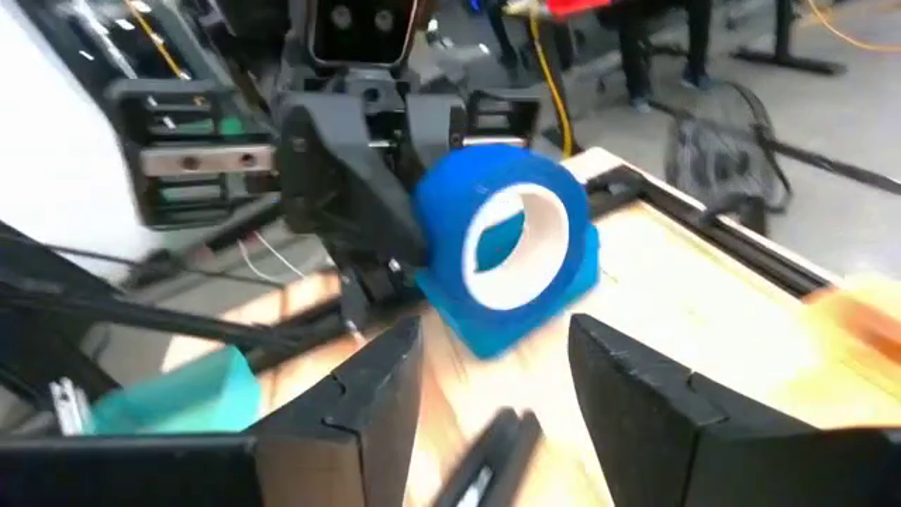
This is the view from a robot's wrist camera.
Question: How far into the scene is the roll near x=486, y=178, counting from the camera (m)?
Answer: 0.133

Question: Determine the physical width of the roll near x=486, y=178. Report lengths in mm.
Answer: 55

